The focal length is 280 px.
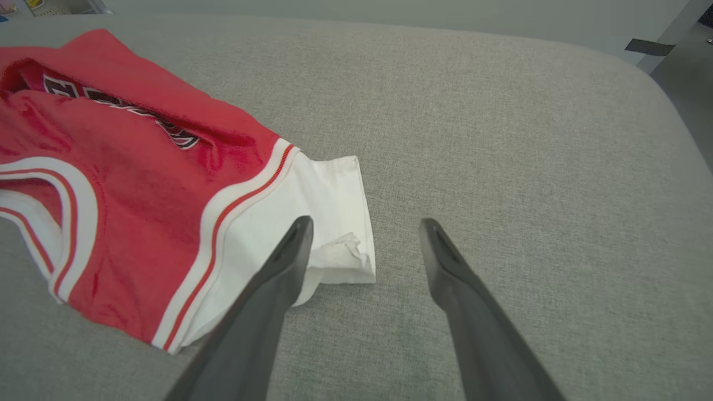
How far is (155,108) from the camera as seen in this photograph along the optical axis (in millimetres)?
196

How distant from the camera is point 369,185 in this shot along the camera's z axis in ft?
0.646

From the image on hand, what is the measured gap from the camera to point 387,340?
0.496 feet

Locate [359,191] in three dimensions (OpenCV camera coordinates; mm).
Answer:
(2, -5, 190)

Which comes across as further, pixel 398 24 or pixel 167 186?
pixel 398 24

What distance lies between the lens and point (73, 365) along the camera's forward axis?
0.153m

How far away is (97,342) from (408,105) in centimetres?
27.8

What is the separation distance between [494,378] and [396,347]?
0.338 ft

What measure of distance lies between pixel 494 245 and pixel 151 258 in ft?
0.723

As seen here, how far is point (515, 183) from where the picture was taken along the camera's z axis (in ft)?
0.653

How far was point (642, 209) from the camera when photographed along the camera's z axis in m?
0.190

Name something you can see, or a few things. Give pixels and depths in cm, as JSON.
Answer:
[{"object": "white sleeve", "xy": [329, 190], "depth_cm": 18.9}]

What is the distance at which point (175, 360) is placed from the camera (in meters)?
0.151

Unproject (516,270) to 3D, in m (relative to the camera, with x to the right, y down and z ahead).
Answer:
(0.100, 0.044, 0.168)

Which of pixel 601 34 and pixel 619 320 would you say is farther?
pixel 601 34

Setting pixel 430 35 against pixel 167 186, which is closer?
pixel 167 186

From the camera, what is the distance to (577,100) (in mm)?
248

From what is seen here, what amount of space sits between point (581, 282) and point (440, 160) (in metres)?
0.119
